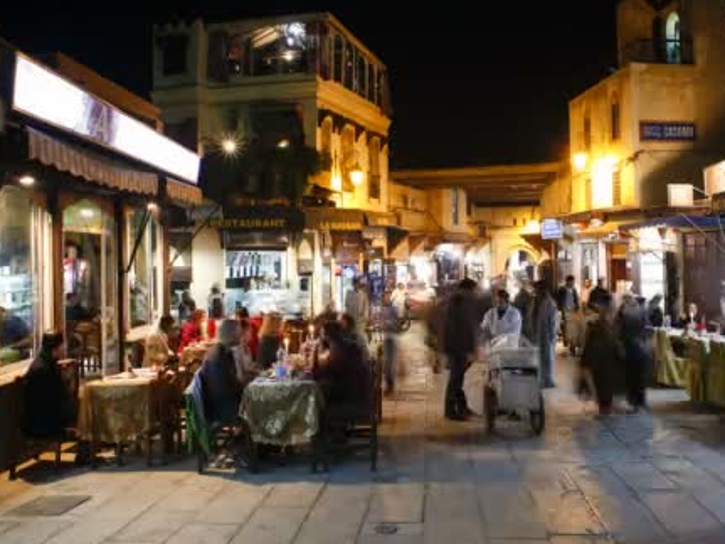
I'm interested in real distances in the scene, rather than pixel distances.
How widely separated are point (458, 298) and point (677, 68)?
16635mm

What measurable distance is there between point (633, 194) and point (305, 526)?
66.0 ft

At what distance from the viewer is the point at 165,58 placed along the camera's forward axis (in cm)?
2782

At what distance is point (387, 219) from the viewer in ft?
96.2

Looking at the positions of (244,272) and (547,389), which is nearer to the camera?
(547,389)

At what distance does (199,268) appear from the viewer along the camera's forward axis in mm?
20791

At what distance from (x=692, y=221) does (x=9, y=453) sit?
1254cm

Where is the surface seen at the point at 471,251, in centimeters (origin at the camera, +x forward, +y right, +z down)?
(4491, 639, -118)

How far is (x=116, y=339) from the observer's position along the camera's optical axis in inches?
470

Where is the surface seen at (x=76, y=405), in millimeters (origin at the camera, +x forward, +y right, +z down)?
(8945, -3209, 1496)

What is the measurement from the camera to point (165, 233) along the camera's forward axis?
1415 centimetres

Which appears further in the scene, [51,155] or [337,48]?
[337,48]

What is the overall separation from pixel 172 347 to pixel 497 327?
16.0ft

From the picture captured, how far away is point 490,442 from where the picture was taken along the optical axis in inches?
358

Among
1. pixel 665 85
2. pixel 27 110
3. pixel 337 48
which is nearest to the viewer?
pixel 27 110

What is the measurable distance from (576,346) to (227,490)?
12.0 m

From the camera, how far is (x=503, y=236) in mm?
43460

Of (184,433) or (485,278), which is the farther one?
(485,278)

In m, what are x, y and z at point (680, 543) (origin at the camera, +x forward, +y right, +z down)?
(5.50, 2.31, 1.97)

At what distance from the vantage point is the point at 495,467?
7.85m

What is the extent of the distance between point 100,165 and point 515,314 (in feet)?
18.6

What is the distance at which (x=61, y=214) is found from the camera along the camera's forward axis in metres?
10.1

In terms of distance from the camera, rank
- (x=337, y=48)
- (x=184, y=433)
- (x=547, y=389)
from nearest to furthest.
(x=184, y=433) < (x=547, y=389) < (x=337, y=48)
